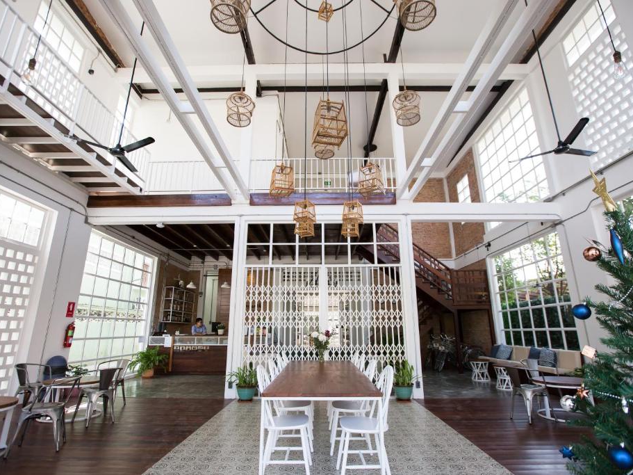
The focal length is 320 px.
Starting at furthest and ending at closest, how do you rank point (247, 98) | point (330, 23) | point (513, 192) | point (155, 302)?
point (155, 302), point (513, 192), point (330, 23), point (247, 98)

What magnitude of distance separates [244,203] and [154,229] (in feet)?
9.33

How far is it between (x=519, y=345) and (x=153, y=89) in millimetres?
10288

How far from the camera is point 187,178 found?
7.01 metres

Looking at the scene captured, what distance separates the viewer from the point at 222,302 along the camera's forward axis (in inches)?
400

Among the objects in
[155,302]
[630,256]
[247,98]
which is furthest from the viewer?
[155,302]

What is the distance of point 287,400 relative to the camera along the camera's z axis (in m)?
3.32

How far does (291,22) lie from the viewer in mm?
6119

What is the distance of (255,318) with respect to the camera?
5803 mm

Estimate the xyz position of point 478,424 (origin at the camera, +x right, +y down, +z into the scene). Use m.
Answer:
(1.97, 2.27, 3.90)

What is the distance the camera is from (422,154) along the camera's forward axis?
4.39 metres

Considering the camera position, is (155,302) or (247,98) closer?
(247,98)

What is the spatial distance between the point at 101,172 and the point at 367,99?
5978 mm

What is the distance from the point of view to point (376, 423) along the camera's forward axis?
264cm

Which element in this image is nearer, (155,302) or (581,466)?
(581,466)

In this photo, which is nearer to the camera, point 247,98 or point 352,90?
point 247,98

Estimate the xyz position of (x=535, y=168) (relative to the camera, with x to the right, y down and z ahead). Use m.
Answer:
(4.59, -1.45, 6.72)

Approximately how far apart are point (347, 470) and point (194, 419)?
2440mm

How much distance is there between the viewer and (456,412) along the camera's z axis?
449 centimetres

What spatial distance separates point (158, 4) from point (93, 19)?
1.43m

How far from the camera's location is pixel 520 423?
3921mm

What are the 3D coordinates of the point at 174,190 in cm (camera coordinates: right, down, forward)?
(-283, -93, 642)

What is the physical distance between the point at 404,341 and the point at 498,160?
5.27m
